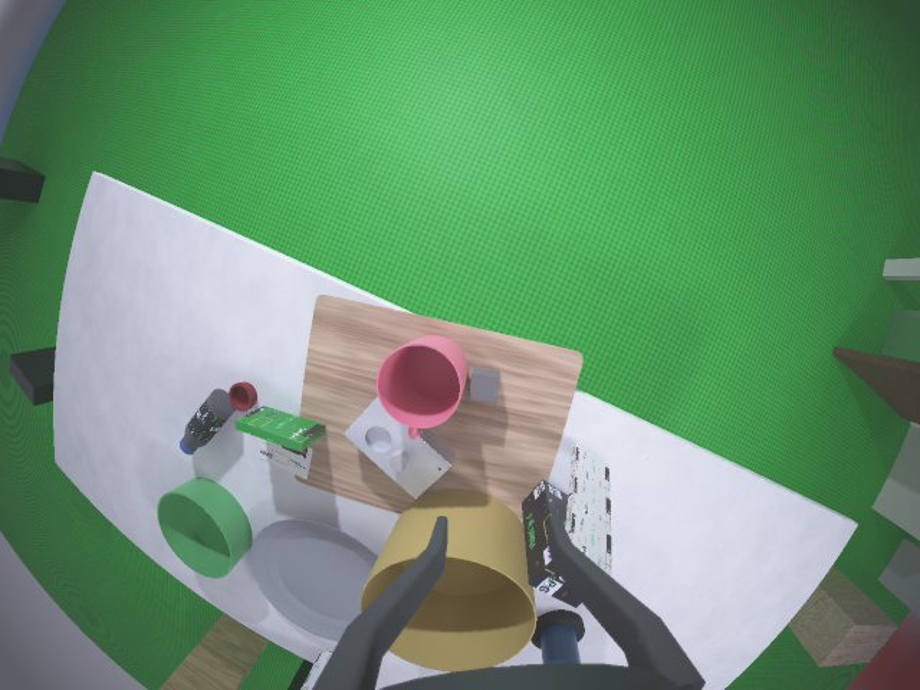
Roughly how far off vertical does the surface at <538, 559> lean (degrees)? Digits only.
0
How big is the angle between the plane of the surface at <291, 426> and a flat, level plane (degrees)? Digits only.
90
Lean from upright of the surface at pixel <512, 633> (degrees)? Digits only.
1
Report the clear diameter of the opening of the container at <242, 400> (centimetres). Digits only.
3
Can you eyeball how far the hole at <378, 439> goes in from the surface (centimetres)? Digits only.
1
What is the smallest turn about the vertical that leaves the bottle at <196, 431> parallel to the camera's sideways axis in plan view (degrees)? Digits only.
41
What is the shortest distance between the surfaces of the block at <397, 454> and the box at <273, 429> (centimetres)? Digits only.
4
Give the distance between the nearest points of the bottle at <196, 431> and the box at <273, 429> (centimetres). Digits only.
4
